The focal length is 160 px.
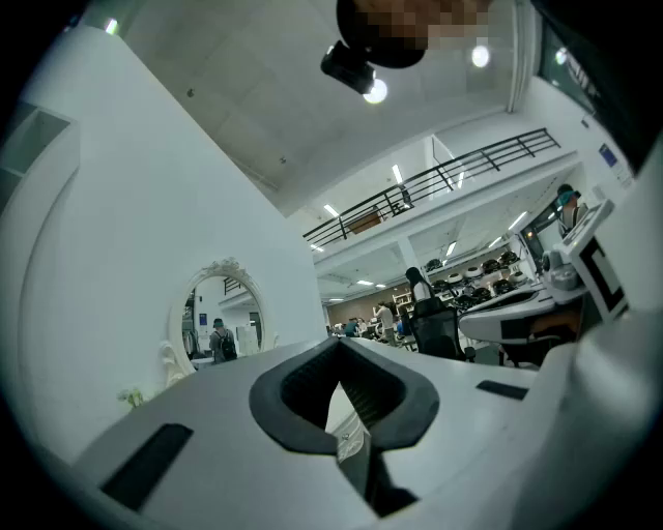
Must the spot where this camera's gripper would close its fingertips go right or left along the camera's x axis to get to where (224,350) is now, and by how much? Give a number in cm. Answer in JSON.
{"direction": "left", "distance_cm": 53.6}

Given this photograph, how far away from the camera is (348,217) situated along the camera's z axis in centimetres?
383.0

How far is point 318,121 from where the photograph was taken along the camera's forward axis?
318.7 cm

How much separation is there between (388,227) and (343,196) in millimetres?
2799

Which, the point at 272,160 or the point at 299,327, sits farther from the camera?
the point at 272,160

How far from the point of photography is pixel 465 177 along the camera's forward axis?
8.141 feet

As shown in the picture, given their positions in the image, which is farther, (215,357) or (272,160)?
(272,160)

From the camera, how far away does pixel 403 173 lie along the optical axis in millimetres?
4458

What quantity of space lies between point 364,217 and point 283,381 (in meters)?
3.719

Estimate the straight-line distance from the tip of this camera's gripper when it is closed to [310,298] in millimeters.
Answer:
1272

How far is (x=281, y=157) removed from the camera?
395.6 cm

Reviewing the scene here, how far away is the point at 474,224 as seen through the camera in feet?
9.319

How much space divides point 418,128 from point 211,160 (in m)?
4.820

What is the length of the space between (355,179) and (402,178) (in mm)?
1631

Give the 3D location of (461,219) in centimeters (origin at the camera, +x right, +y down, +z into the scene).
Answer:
(275.7, -94.9, 274.3)

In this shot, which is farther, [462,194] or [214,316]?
[462,194]

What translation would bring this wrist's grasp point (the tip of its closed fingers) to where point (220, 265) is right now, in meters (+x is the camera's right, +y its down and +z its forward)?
(-0.587, -0.046, 0.591)

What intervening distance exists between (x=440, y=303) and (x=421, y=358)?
5.831ft

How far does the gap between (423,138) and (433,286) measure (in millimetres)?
3884

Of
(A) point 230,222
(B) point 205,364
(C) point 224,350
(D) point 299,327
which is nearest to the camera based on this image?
(B) point 205,364

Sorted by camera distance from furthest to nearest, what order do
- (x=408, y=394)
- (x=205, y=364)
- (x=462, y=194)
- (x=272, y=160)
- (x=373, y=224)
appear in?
(x=272, y=160) → (x=373, y=224) → (x=462, y=194) → (x=205, y=364) → (x=408, y=394)

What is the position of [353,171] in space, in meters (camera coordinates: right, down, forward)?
(0.611, -2.759, 4.222)

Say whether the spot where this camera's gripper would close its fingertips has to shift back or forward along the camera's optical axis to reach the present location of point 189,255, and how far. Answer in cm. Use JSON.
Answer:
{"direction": "forward", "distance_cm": 46.8}

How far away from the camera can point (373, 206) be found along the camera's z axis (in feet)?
11.568

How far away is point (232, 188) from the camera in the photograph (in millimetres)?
945

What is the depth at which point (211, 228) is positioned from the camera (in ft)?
2.387

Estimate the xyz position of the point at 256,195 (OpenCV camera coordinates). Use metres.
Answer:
(-0.642, -0.579, 1.172)
